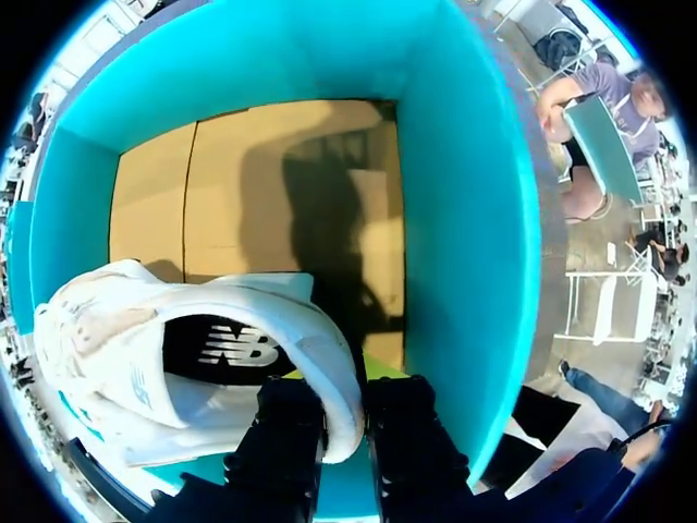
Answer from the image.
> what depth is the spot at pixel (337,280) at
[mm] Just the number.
192
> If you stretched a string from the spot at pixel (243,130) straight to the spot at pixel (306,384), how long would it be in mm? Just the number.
222
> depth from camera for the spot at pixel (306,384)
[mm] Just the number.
77
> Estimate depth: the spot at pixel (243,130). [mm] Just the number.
180
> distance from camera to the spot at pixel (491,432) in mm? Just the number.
67
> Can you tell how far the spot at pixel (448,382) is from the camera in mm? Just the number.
114
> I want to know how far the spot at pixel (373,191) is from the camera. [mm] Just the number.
190
